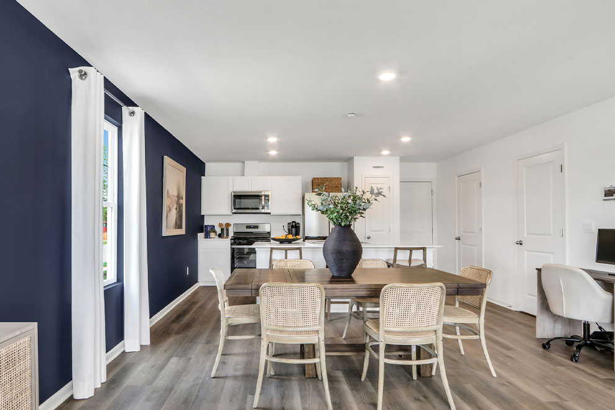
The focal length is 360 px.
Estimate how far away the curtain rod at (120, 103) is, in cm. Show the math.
Edges: (104, 88), (134, 115)
True span ≈ 35.2 cm
Apparent span = sqrt((134 - 104)^2 + (115 - 88)^2) = 40 px
Distance from the camera = focal length * true span / apparent span = 360 * 35.2 / 40 = 316.8 cm
